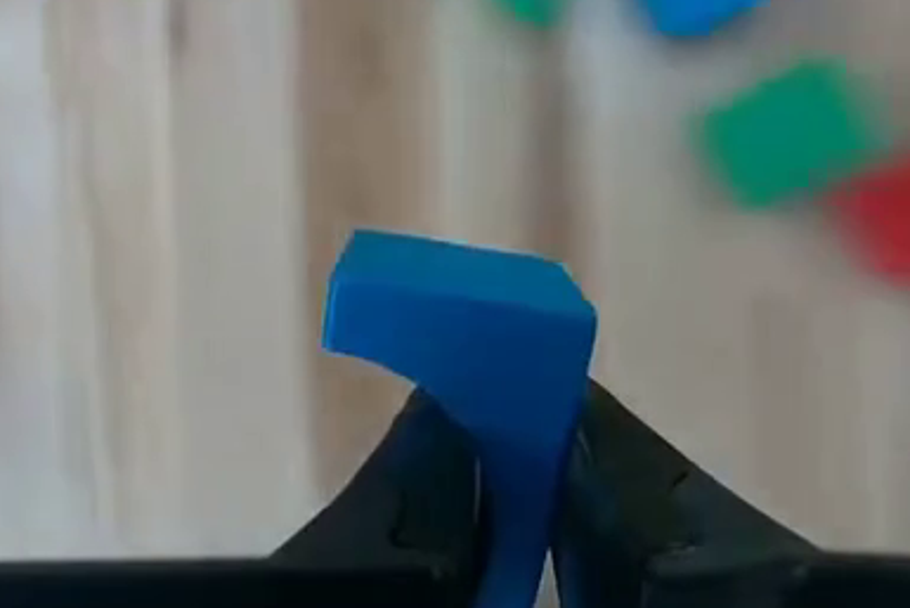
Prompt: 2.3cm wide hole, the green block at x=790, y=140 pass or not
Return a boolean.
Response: False

